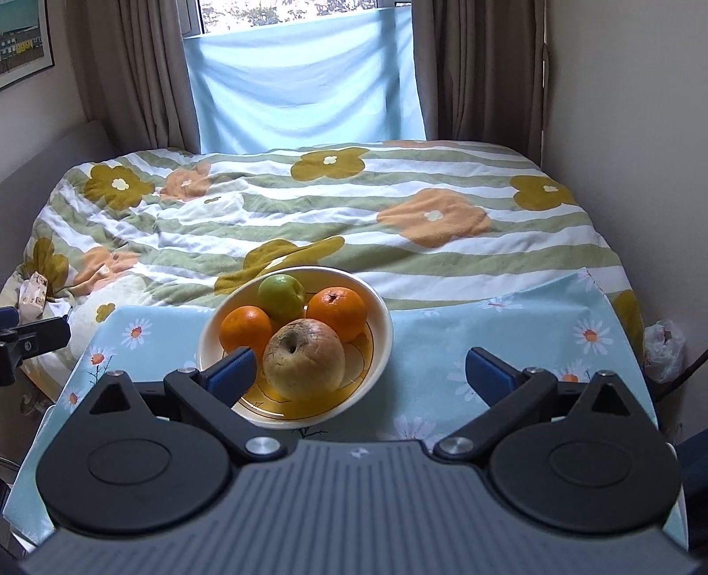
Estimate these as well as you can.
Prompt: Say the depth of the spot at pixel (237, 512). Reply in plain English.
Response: The spot at pixel (237, 512) has a depth from the camera of 3.9cm.

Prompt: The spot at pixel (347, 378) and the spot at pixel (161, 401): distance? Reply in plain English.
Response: The distance from the spot at pixel (347, 378) to the spot at pixel (161, 401) is 24.3cm.

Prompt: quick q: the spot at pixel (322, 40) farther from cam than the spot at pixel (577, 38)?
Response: Yes

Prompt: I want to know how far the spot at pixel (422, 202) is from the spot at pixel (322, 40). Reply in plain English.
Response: In the real scene, the spot at pixel (422, 202) and the spot at pixel (322, 40) are separated by 98.6cm, point to point.

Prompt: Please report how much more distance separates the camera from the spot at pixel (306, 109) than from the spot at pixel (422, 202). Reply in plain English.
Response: Along the optical axis, the spot at pixel (306, 109) is offset behind the spot at pixel (422, 202) by 55.2cm.

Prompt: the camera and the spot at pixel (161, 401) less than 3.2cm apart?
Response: No

